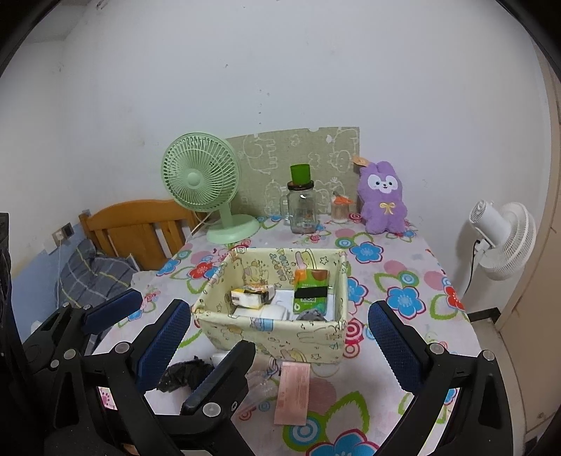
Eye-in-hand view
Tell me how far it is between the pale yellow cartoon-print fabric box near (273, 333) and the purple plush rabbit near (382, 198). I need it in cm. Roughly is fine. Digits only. 47
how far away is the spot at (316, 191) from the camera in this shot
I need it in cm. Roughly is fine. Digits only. 69
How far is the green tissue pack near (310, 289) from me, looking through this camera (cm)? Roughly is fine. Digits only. 33
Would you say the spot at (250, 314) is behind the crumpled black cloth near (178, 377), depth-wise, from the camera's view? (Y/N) Y
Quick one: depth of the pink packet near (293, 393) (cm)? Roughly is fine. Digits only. 23
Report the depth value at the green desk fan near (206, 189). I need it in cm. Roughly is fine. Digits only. 50
